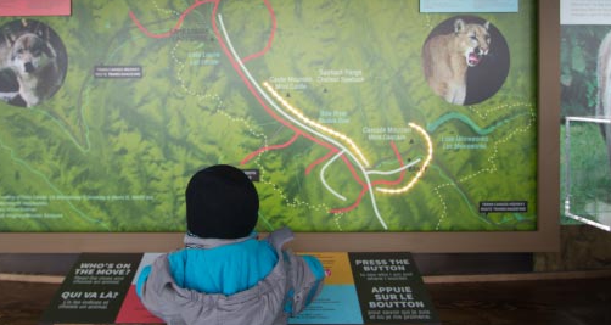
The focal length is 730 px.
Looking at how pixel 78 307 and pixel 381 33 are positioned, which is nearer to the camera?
pixel 78 307

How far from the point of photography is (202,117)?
242 centimetres

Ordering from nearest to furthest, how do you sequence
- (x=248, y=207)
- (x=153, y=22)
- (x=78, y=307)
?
(x=248, y=207), (x=78, y=307), (x=153, y=22)

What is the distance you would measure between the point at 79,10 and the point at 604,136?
177cm

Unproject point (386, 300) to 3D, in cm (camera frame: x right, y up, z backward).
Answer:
(23, -39, -210)

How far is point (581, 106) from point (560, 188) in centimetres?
28

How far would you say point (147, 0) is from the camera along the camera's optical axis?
2.40 meters

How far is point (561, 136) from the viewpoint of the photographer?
2484 millimetres

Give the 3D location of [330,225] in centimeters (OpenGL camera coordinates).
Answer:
(8, -21, -244)

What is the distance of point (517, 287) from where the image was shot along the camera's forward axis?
2434mm

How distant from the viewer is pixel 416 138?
2444 millimetres

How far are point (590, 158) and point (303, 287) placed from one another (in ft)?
4.06

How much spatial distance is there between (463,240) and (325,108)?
63cm

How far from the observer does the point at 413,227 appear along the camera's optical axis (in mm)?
2455

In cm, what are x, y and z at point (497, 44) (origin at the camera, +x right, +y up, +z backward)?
(63, 39, -243)

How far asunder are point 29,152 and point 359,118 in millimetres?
1114

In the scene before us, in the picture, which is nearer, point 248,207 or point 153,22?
point 248,207

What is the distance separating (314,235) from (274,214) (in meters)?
0.15

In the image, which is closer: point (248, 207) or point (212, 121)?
point (248, 207)

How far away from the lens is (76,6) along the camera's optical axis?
2401mm

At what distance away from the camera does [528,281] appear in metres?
2.51

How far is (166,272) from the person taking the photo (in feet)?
5.30

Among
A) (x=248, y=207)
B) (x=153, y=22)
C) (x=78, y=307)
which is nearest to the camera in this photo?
(x=248, y=207)
